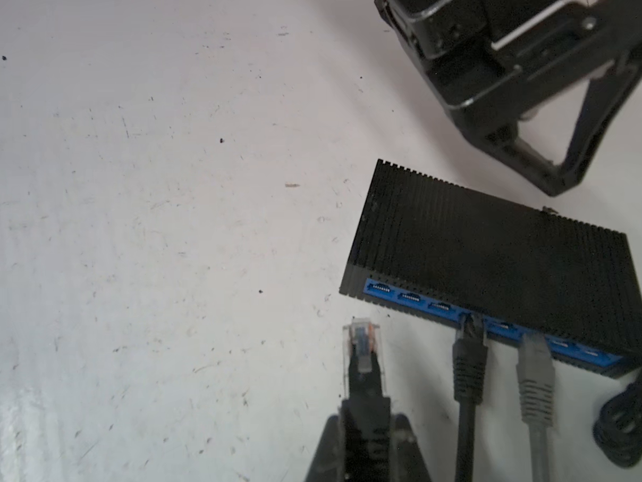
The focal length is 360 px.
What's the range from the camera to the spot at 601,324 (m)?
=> Looks like 0.146 metres.
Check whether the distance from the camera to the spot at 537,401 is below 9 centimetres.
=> no
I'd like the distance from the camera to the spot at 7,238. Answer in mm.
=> 187 millimetres.
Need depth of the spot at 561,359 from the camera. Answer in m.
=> 0.160 metres.
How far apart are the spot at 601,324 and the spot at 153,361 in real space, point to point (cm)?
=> Around 19.2 centimetres, point to point.
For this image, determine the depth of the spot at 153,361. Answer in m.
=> About 0.159 metres.
